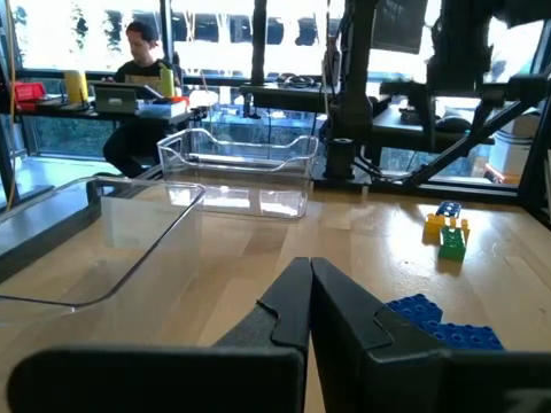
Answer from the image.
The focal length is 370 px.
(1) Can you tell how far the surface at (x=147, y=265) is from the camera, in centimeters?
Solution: Somewhere near 27.8 centimeters.
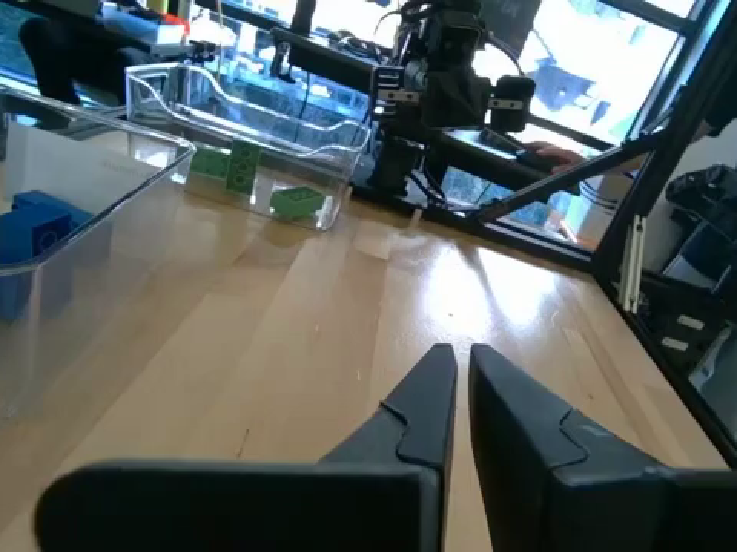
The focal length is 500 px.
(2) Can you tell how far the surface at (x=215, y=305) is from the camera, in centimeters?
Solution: Somewhere near 41.3 centimeters.
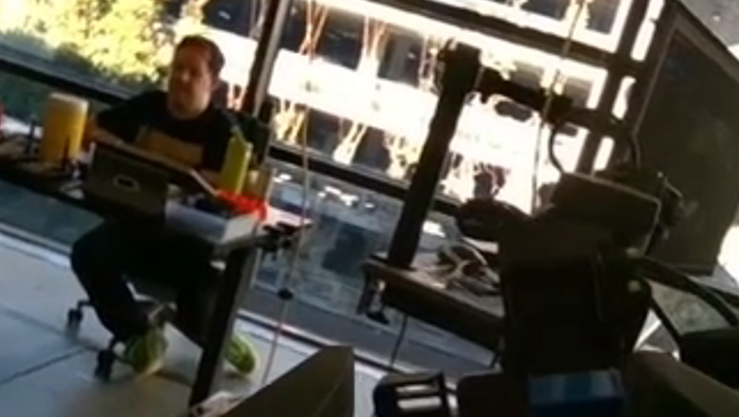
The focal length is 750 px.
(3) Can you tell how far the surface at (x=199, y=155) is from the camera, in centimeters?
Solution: Somewhere near 252.5 centimeters.
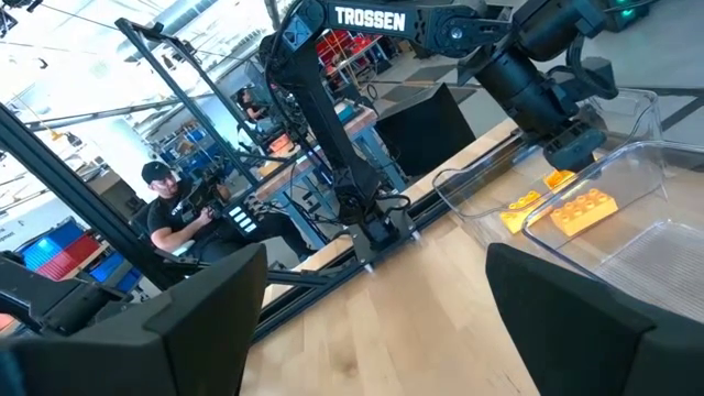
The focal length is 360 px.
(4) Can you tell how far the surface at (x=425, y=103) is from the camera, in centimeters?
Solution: Somewhere near 235.2 centimeters.
